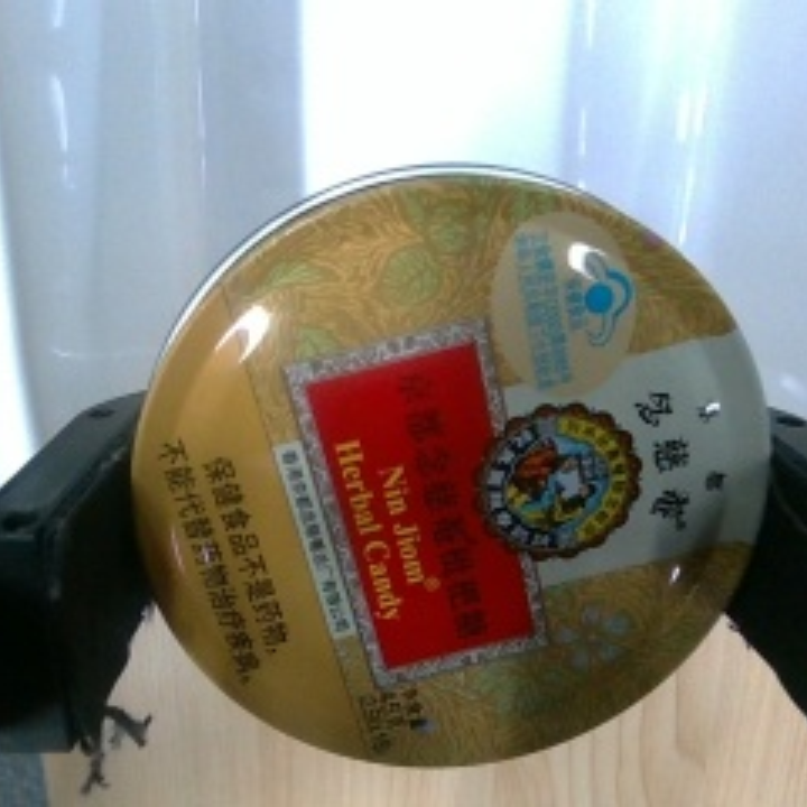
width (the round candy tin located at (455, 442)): 67 mm
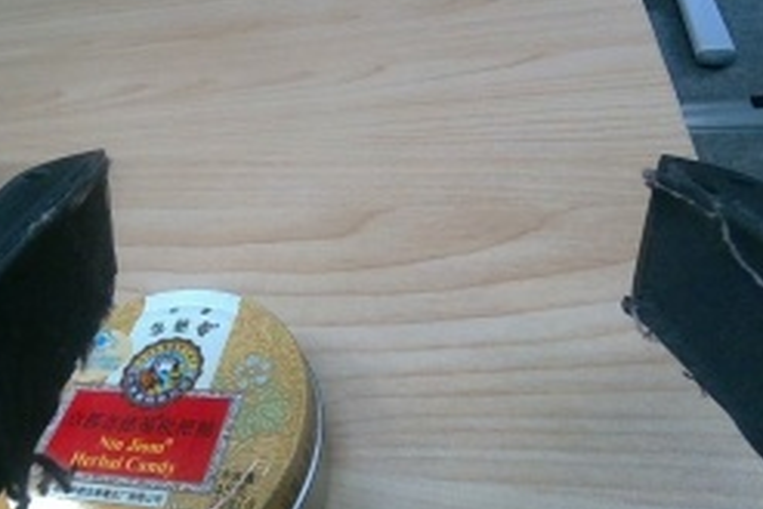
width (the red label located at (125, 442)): 14 mm
